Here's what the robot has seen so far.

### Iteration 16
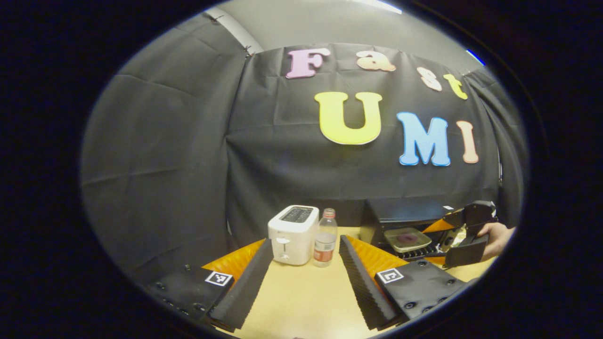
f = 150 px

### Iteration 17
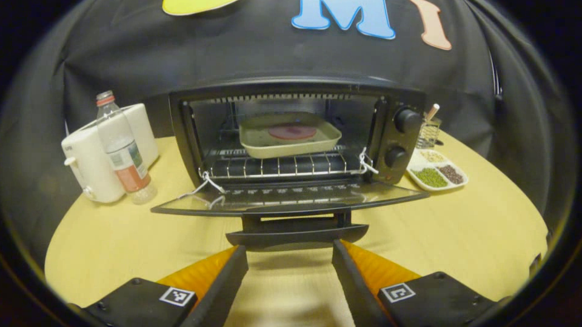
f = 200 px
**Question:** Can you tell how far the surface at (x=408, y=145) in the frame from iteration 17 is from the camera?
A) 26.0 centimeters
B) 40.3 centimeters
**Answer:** A

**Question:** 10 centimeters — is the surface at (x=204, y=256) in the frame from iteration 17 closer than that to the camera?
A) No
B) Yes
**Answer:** A

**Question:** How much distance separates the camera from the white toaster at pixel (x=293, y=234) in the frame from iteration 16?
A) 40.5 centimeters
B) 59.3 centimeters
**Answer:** A

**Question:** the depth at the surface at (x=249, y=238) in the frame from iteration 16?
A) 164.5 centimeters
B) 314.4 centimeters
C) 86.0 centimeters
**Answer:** C

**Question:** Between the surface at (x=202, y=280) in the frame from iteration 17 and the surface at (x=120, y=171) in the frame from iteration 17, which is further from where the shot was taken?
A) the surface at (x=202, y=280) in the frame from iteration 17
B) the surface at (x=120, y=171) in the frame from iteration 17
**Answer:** B

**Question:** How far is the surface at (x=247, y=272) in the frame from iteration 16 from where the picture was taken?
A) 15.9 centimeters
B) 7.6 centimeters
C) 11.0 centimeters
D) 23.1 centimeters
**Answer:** B

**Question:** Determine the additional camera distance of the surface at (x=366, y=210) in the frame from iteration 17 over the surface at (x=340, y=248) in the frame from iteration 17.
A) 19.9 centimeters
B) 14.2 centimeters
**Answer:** B

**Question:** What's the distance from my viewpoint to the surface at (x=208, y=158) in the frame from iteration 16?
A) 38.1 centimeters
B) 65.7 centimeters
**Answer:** B

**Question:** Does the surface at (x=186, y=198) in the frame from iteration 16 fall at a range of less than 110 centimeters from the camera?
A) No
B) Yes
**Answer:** B

